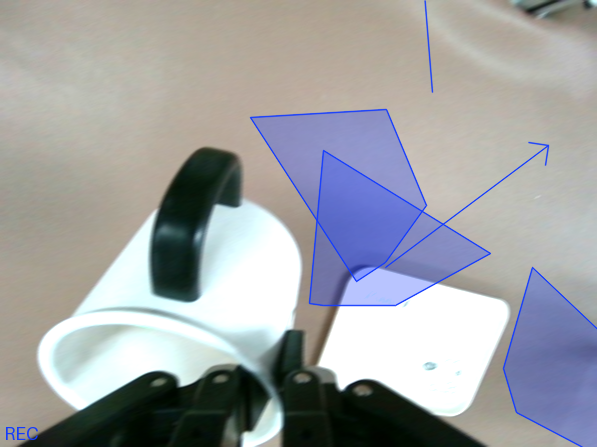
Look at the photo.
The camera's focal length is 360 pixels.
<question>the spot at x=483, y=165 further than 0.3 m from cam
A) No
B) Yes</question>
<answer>B)</answer>
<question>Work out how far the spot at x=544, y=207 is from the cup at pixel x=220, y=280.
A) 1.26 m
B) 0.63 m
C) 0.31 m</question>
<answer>B)</answer>
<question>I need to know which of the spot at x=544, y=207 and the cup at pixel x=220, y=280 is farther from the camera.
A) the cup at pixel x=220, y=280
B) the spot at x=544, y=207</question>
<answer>B)</answer>
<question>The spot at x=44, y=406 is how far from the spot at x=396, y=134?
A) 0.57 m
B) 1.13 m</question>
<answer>A)</answer>
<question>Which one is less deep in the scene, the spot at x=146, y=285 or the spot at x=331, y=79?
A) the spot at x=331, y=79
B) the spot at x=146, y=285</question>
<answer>B)</answer>
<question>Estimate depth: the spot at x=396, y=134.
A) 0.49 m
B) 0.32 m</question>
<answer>A)</answer>
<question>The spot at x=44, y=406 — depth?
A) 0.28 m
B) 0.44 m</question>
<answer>B)</answer>
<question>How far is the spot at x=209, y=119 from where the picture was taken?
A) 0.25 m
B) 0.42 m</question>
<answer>B)</answer>
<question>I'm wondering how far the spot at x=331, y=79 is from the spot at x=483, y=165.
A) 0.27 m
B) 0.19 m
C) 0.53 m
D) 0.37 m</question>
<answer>A)</answer>
